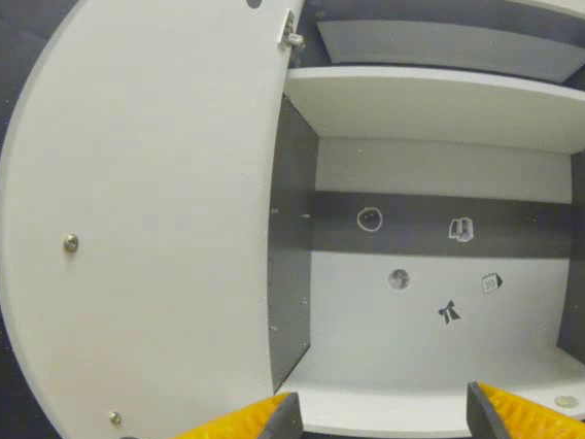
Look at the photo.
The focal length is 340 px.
- So is the point at (200, 280) further from the camera than 100 millimeters, would you say?
- yes
- So is the point at (200, 73) further from the camera than 91 millimeters, would you say?
- yes
- So is the point at (511, 95) further from the camera than 100 millimeters, would you say?
- yes
- So is the point at (152, 190) further from the camera than 300 millimeters, would you say?
- no
- So is the point at (273, 226) further from the camera than 300 millimeters, would you say?
- yes
- So is the point at (534, 262) further from the camera than 1200 millimeters, would you say?
- no
- How far from the camera would you say the point at (264, 385) is? I need it in millimetres. Roughly is fine.
- 347 millimeters
